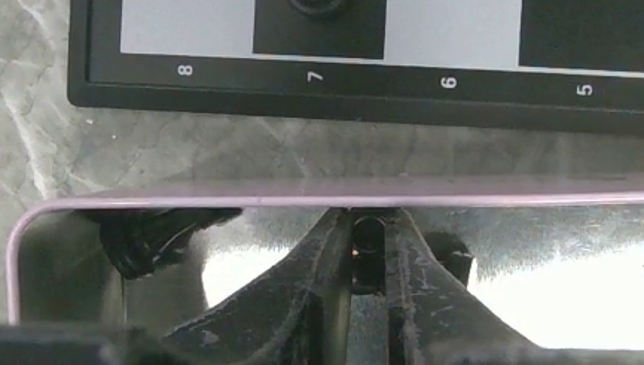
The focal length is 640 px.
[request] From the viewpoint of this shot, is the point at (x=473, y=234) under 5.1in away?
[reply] Nope
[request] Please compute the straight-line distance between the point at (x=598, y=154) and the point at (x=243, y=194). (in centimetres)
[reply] Straight line: 9.2cm.
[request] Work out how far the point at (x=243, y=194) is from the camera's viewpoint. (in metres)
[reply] 0.127m or so.
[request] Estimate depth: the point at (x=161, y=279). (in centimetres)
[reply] 17.8cm.
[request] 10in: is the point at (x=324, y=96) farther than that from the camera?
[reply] Nope
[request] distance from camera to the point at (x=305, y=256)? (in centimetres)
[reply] It's roughly 11.3cm from the lens.
